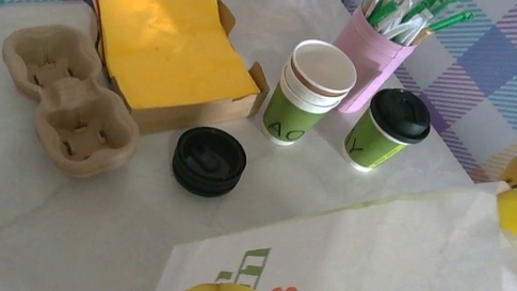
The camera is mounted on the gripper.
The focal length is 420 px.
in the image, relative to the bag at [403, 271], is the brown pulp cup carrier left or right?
left
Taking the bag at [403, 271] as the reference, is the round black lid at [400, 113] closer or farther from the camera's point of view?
farther
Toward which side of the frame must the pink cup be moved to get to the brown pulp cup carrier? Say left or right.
left
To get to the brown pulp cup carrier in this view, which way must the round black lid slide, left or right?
left
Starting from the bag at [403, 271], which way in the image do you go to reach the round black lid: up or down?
up
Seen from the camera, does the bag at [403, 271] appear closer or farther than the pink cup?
closer
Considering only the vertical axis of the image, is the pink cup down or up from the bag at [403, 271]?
up
